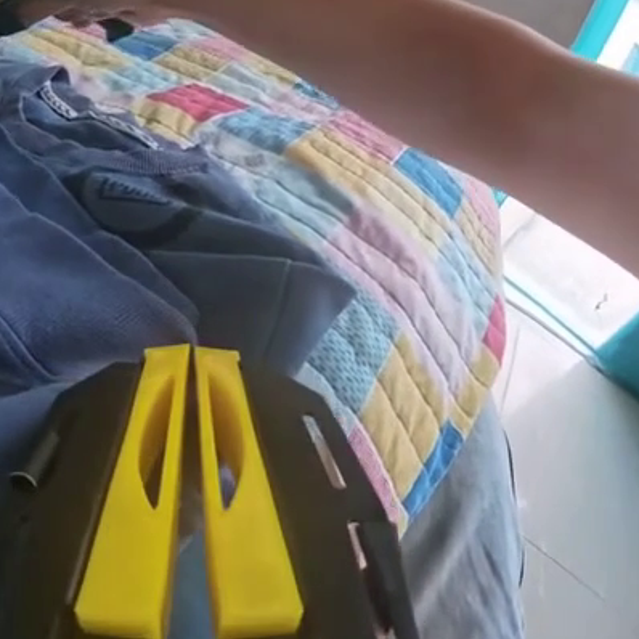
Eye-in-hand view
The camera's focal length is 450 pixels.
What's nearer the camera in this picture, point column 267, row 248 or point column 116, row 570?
Point column 116, row 570
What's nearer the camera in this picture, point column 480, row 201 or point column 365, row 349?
Point column 365, row 349
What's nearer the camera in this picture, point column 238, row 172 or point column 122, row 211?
Point column 122, row 211
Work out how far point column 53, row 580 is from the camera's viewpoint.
53 mm
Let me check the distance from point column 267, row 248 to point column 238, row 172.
117 mm
